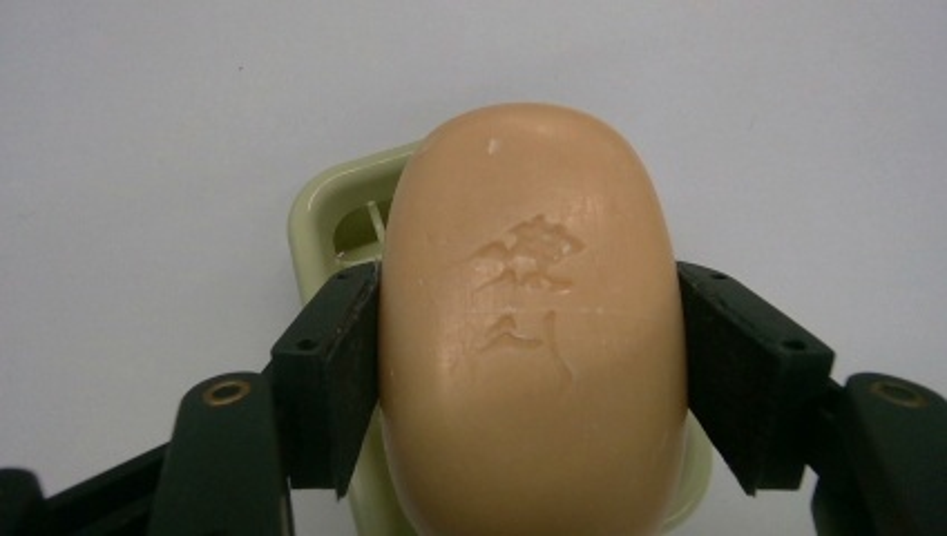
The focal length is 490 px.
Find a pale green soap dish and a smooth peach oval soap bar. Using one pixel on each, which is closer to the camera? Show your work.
Pale green soap dish: at (342, 202), depth ≈ 14.6 cm
Smooth peach oval soap bar: at (534, 378), depth ≈ 7.1 cm
Depths: 7.1 < 14.6
Closer to the camera: smooth peach oval soap bar
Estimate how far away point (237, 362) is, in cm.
15.4
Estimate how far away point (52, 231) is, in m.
0.176
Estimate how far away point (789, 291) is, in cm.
15.9
